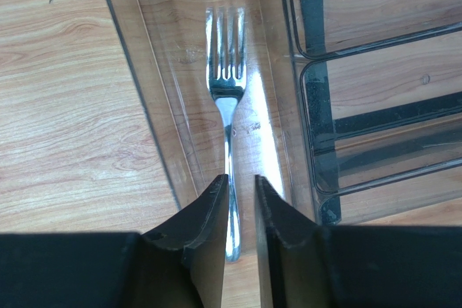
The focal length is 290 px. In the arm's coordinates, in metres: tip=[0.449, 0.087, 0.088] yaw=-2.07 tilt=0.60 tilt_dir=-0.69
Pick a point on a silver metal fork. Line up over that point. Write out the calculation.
Silver metal fork: pixel (226, 76)
Going straight down, the gripper lands at: (229, 144)
Offset right in the picture ≈ -0.001 m
Offset up in the picture ≈ 0.051 m
Picture right, in the arm's axes = (cos(yaw), sin(yaw)) = (cos(-2.07), sin(-2.07)) = (-0.479, -0.878)
Picture up, in the arm's axes = (-sin(yaw), cos(yaw)) = (0.878, -0.479)
Move = offset right × picture right + offset up × picture up = -0.001 × (-0.479, -0.878) + 0.051 × (0.878, -0.479) = (0.045, -0.024) m
Goal = tip + move = (0.449, 0.087) + (0.045, -0.024) = (0.494, 0.063) m
Length of the move = √(0.045² + (-0.024)²) = 0.051 m
Already lined up (within 0.02 m)? 0.051 ≥ 0.02, so no
